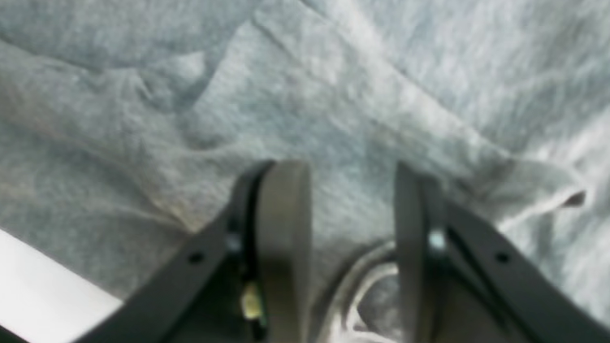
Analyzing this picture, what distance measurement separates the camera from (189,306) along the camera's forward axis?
2.77 inches

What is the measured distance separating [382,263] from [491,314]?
0.099 metres

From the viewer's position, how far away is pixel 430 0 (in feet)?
0.596

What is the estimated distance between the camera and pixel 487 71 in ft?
0.564

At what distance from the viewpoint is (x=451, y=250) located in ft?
0.272

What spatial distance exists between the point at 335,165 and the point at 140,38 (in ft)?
0.381

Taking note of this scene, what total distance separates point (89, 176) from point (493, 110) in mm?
187

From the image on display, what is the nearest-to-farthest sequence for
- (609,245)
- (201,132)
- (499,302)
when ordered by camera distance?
1. (499,302)
2. (609,245)
3. (201,132)

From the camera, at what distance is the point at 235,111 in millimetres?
202

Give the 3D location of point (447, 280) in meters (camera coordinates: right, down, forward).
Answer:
(0.028, 0.021, 0.083)

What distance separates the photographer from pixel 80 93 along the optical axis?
0.763 feet

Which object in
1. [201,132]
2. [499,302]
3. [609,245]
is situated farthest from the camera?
[201,132]

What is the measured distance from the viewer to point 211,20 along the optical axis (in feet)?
0.704

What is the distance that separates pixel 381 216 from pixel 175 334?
4.73 inches

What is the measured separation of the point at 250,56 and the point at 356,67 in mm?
48

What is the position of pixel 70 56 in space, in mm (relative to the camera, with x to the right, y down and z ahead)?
(-116, -56, 241)

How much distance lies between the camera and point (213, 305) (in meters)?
0.078

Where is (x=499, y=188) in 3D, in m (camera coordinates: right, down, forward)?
(0.073, 0.007, 0.161)

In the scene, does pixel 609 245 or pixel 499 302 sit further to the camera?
pixel 609 245

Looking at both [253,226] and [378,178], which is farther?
[378,178]

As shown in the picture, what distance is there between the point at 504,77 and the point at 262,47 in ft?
0.332

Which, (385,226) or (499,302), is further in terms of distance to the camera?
(385,226)

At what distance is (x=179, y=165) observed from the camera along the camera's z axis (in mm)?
201
